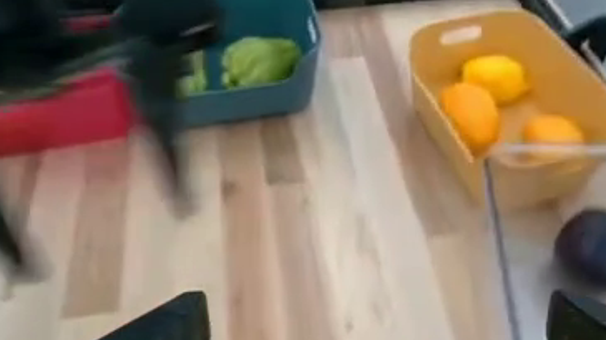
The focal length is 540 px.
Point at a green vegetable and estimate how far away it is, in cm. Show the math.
Location: (261, 58)
Edges: (262, 38), (262, 83)
Apparent size = 83 - 38 = 45 px
True size ~ 4.8 cm
Distance = focal length * true size / apparent size = 540 * 4.8 / 45 = 57.6 cm
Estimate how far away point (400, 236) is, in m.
0.482
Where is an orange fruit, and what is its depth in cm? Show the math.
Location: (467, 105)
Edges: (453, 127), (494, 101)
Apparent size = sqrt((494 - 453)**2 + (127 - 101)**2) = 49 px
True size ~ 4.5 cm
Distance = focal length * true size / apparent size = 540 * 4.5 / 49 = 49.6 cm
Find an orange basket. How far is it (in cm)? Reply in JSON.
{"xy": [571, 95], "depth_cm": 52.3}
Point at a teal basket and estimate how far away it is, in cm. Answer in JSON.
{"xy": [268, 9], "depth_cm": 60.0}
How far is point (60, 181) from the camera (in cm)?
52.4
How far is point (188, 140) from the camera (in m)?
0.558
